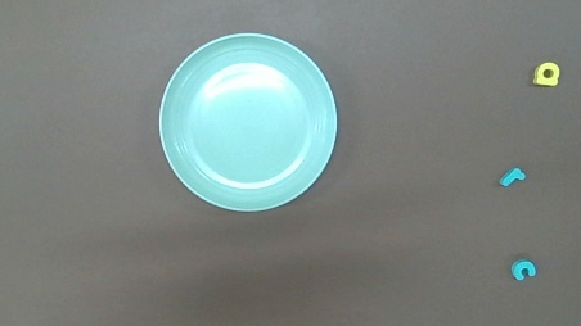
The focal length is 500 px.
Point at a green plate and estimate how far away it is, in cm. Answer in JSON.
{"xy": [250, 108], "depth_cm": 56.7}
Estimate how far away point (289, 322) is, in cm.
60.8
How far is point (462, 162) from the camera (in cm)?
57.6
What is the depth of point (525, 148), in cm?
57.2
